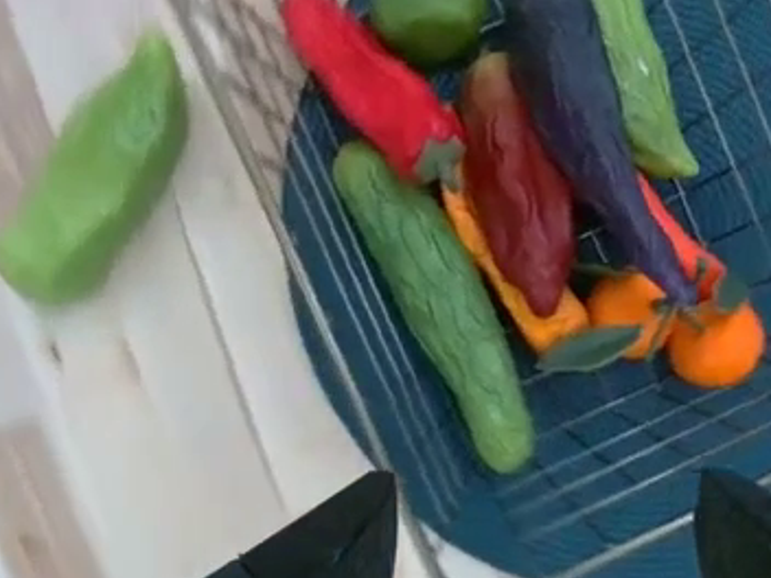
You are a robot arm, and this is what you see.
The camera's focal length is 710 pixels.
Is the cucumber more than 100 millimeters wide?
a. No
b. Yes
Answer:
a.
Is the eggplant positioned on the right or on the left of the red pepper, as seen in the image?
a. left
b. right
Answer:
b.
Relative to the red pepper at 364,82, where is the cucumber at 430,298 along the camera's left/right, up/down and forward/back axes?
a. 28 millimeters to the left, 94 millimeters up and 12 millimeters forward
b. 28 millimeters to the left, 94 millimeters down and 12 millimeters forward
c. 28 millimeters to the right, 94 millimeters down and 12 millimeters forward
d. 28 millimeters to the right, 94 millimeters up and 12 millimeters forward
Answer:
c.
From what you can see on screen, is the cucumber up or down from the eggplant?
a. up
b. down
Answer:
b.
